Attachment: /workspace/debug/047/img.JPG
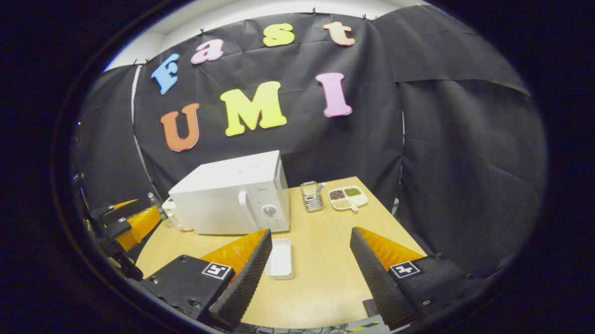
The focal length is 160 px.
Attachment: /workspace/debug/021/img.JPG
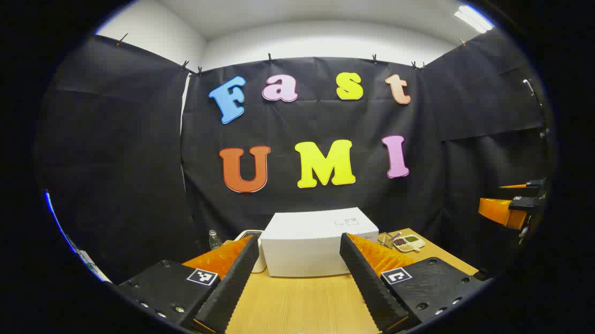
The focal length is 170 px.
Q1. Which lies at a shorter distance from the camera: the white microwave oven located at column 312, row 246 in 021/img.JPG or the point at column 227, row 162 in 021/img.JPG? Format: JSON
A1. {"answer": "white microwave oven located at column 312, row 246 in 021/img.JPG"}

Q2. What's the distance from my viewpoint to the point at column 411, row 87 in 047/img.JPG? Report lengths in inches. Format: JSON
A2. {"answer_in": 23.7}

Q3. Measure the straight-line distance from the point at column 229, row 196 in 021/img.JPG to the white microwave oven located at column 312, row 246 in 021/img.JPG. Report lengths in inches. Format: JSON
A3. {"answer_in": 24.4}

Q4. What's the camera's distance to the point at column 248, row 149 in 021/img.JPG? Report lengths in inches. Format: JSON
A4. {"answer_in": 37.1}

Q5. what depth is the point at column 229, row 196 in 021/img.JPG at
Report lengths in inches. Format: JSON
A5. {"answer_in": 36.2}

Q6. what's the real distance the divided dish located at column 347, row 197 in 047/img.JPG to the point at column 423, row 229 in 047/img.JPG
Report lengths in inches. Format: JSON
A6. {"answer_in": 28.8}

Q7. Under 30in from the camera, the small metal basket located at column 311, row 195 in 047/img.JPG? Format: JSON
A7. {"answer": true}

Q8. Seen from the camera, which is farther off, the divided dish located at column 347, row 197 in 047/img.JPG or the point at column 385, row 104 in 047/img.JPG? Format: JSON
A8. {"answer": "point at column 385, row 104 in 047/img.JPG"}

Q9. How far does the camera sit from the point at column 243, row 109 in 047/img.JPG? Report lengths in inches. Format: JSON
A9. {"answer_in": 32.9}

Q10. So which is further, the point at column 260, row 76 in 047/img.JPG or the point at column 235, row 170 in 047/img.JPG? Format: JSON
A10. {"answer": "point at column 260, row 76 in 047/img.JPG"}

